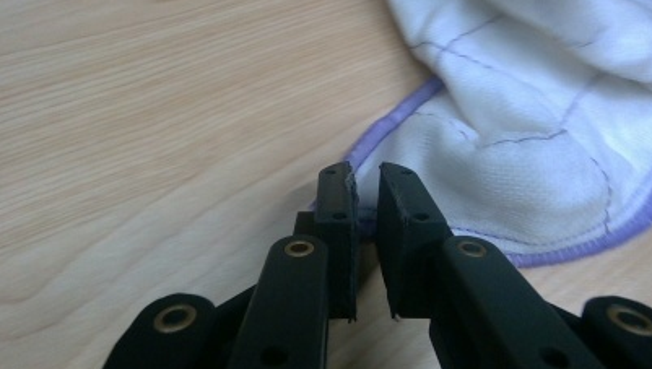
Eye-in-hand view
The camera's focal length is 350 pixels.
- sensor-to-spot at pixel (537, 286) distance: 10.5 centimeters
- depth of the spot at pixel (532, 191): 9.3 centimeters
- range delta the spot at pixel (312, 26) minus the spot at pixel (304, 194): 3.5 centimeters
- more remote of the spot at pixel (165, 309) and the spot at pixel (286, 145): the spot at pixel (286, 145)
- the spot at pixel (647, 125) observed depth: 11.3 centimeters
